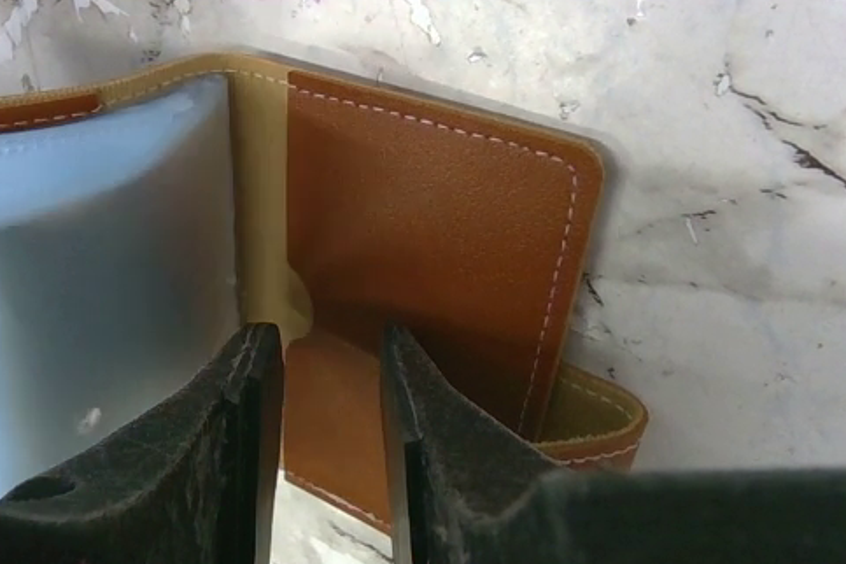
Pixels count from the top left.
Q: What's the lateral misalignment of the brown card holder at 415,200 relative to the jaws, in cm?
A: Just about 1.6cm right.
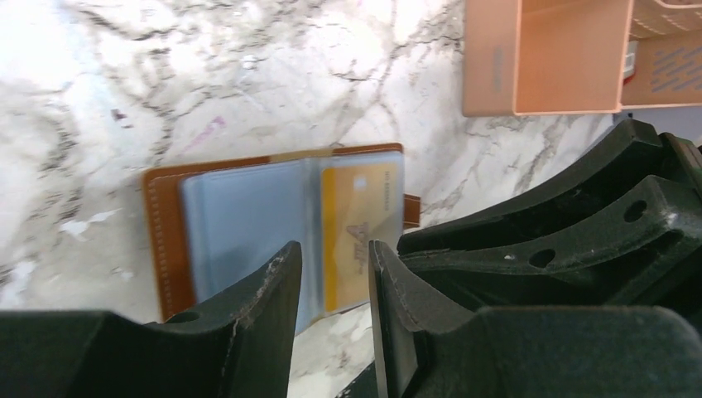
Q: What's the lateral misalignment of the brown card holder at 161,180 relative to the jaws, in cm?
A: Just about 7.2cm left.
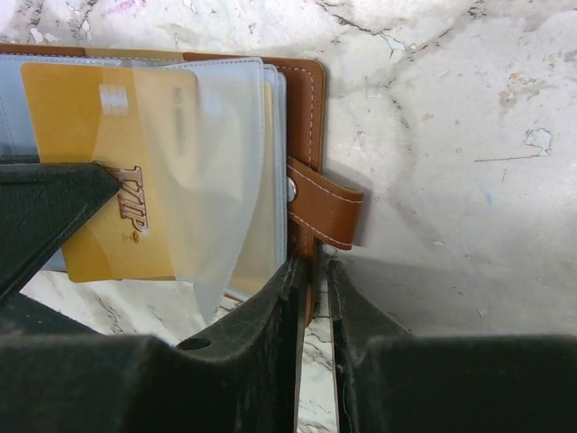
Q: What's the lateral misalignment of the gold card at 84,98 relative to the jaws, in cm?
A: Just about 7.9cm left.
